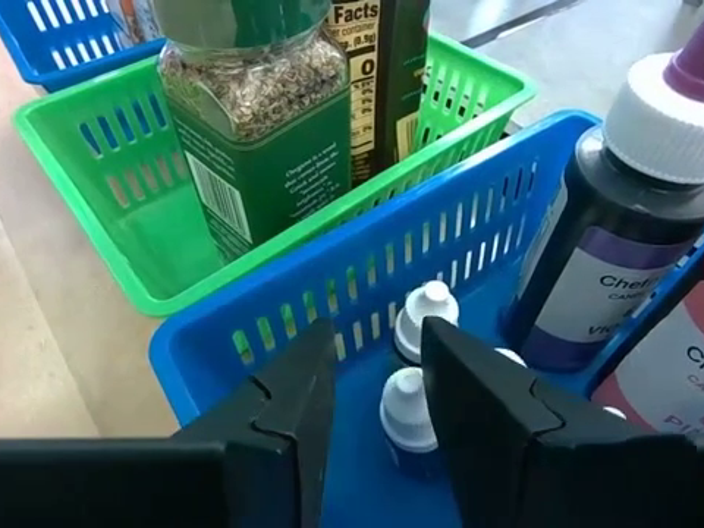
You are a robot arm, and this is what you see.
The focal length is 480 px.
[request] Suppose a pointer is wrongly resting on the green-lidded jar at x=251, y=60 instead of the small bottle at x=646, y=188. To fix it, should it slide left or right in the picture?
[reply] right
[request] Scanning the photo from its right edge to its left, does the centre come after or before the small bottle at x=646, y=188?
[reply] after
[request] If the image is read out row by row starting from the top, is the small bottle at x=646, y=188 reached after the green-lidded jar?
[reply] yes
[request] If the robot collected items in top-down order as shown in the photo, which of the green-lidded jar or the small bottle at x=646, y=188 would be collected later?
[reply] the small bottle
